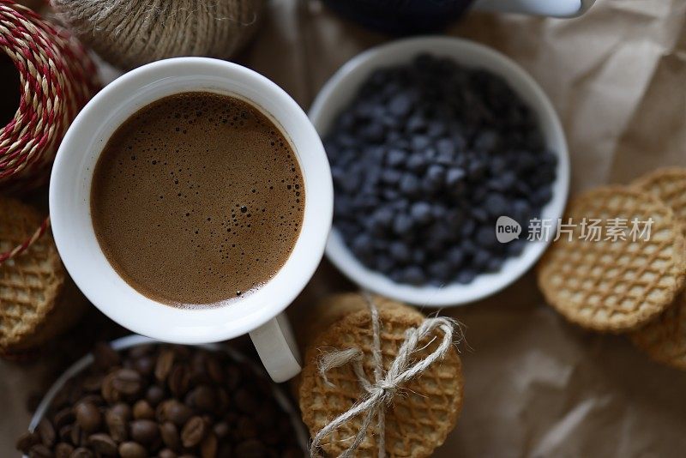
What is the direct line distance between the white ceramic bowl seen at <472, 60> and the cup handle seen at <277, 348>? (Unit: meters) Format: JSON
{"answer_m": 0.144}
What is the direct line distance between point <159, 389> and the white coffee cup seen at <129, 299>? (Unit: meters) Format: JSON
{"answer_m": 0.055}
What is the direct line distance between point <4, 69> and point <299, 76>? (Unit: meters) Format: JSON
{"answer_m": 0.112}
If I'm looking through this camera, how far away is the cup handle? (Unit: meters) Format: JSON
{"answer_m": 0.303}
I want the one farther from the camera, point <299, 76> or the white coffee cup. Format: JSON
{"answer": "point <299, 76>"}
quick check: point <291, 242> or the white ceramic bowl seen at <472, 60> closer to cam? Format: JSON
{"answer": "point <291, 242>"}
